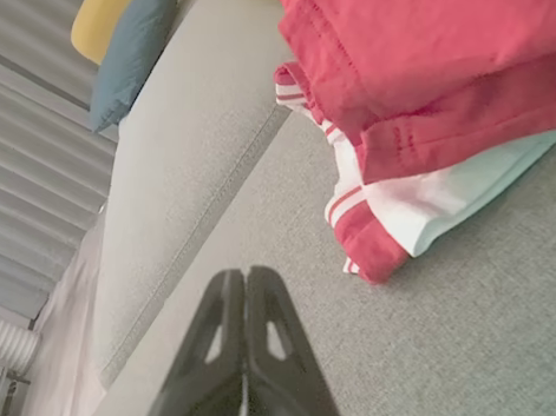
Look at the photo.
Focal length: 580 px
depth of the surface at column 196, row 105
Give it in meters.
about 0.827 m
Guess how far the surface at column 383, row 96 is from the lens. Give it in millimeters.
about 193 mm
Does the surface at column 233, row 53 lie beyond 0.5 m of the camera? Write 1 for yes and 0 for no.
1
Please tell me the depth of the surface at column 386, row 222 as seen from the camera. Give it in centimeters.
about 21.7 cm
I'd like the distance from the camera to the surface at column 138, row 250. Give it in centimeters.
about 75.0 cm
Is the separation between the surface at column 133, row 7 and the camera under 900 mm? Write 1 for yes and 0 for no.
0
